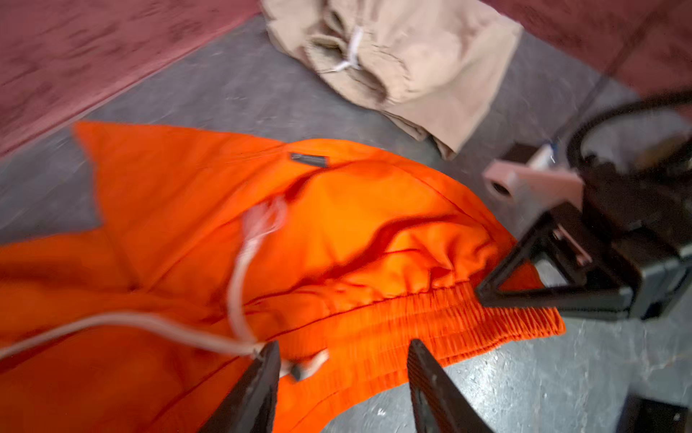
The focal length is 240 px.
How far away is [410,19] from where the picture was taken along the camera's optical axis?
0.34 m

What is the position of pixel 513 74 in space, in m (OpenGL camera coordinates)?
(0.262, 0.203, -0.375)

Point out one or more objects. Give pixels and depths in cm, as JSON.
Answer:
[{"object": "white drawstring", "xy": [240, 269], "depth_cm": 20.4}]

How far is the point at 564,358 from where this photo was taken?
8.78 inches

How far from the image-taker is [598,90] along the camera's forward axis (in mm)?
378

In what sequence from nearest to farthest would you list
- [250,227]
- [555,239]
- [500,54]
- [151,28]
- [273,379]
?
[273,379] < [555,239] < [250,227] < [151,28] < [500,54]

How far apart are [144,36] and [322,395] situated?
16.58 inches

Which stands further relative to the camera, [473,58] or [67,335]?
[473,58]

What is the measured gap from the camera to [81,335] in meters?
0.17

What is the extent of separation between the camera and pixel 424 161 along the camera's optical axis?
0.974ft

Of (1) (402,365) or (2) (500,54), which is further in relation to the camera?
(2) (500,54)

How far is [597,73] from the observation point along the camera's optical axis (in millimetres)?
395

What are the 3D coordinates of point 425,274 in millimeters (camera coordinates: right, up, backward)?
(70, -48, -208)

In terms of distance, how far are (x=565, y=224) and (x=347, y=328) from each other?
16.8 centimetres

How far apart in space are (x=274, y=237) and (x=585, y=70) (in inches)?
21.33

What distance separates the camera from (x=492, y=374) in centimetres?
21.3

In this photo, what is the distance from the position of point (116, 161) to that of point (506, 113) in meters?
0.47

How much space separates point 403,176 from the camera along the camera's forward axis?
0.24 m
